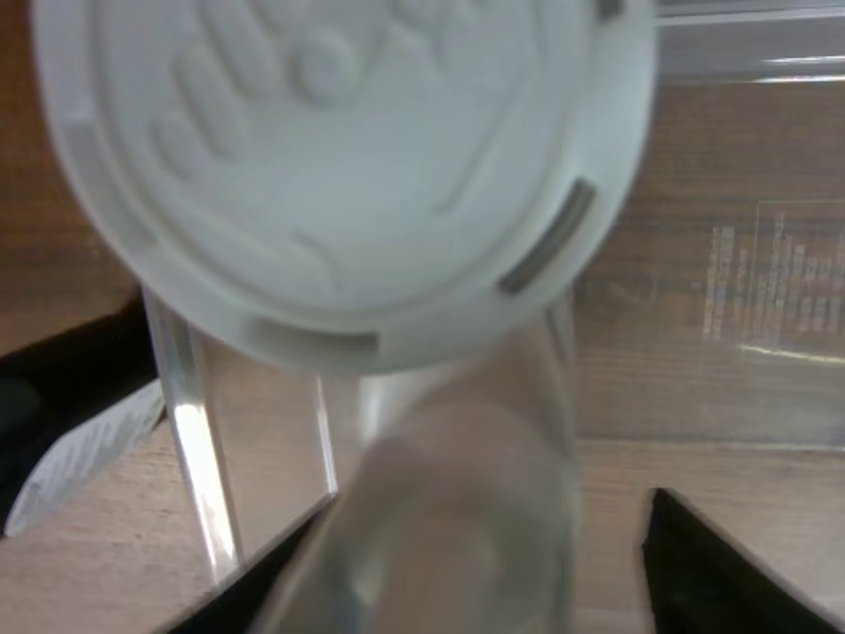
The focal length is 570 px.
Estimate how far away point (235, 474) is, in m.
0.210
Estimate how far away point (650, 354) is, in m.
0.180
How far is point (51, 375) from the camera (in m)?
0.151
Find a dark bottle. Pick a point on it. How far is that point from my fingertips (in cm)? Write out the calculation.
Where the fingertips would meet: pixel (501, 520), depth ~ 9.5 cm
Dark bottle: pixel (50, 411), depth ~ 14.6 cm
Ahead = object depth - fingertip depth = 14.6 - 9.5 = 5.1 cm
Right of the fingertips ~ -11.7 cm
Down from the fingertips ~ -1.0 cm
Straight-line distance = sqrt(ahead**2 + right**2 + down**2) = sqrt(5.1**2 + (-11.7)**2 + (-1.0)**2) = 12.8 cm
